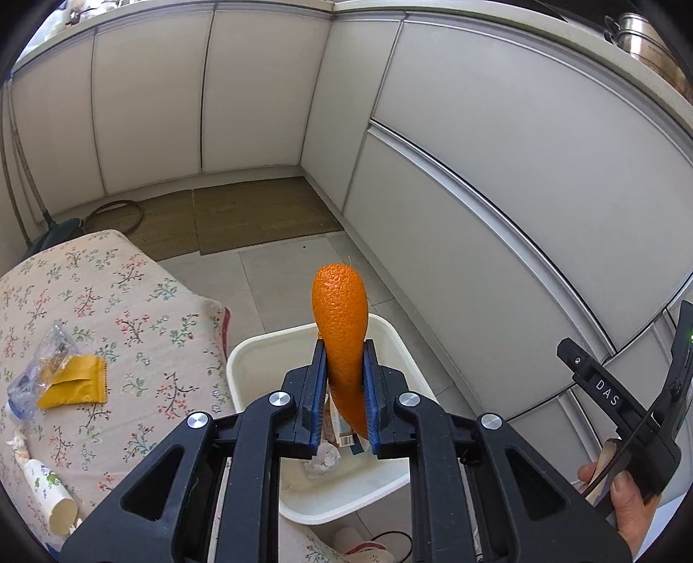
(1) Which is the more faraway one, the surface at (164,360) or the surface at (437,300)?
Solution: surface at (437,300)
(2) How far back from the lens is the surface at (277,211), in meters?
Solution: 0.906
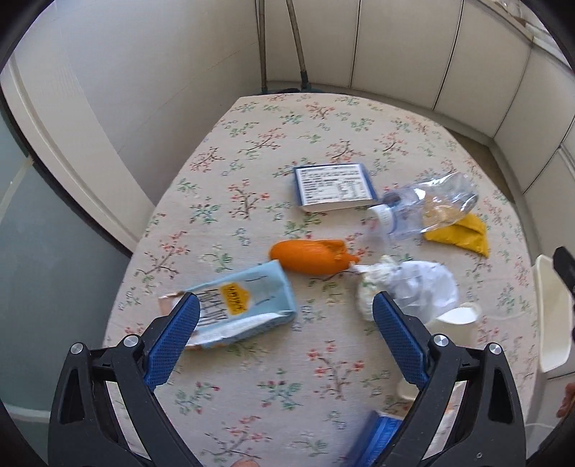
(3) Which is the more faraway one, the surface at (358,225) or the surface at (409,103)?
Solution: surface at (409,103)
(4) How far back from the lens is the surface at (258,110), in meters?
Solution: 0.367
